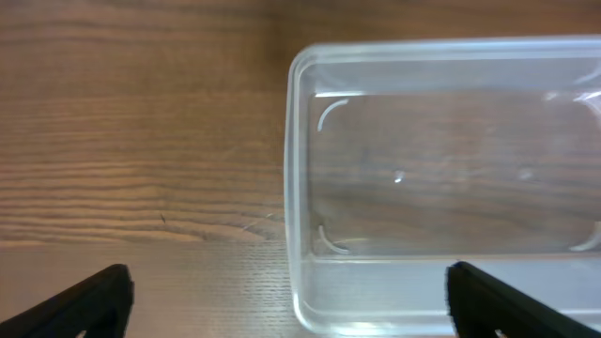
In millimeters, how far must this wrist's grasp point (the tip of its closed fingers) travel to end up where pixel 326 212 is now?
201

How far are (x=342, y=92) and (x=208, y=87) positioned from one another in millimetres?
126

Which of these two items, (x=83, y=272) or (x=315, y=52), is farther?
(x=83, y=272)

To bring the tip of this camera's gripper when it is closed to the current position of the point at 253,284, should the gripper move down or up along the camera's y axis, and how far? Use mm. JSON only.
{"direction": "down", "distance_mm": 80}

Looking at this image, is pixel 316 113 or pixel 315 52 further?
pixel 316 113

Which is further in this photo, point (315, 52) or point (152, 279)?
point (152, 279)

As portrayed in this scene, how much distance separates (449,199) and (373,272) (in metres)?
0.102

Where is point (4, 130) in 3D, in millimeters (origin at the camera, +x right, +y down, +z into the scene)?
(-293, -39, 296)

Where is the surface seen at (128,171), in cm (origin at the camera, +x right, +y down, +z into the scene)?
(-17.0, 0.1, 29.6)

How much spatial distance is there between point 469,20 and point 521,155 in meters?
0.136

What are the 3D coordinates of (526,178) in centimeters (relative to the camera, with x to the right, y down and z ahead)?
(21.3, 0.9, 28.7)

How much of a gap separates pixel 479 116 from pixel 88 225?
0.394m

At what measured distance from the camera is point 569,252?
291 millimetres

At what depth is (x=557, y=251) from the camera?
11.45 inches

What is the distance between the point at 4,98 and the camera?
0.294 m

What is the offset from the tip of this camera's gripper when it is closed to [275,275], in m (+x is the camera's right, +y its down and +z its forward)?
(-0.026, 0.070, 0.204)

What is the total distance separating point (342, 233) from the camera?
0.968ft

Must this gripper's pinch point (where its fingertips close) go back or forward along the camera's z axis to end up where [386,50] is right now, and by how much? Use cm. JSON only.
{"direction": "forward", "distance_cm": 9.4}

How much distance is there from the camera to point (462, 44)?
18.6 centimetres

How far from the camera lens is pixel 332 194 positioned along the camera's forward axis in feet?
0.961

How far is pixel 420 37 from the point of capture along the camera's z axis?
28.2 centimetres

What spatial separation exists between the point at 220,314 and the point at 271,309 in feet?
0.171

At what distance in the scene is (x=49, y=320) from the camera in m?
0.064

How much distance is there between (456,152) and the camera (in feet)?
0.943

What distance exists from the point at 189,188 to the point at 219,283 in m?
0.098
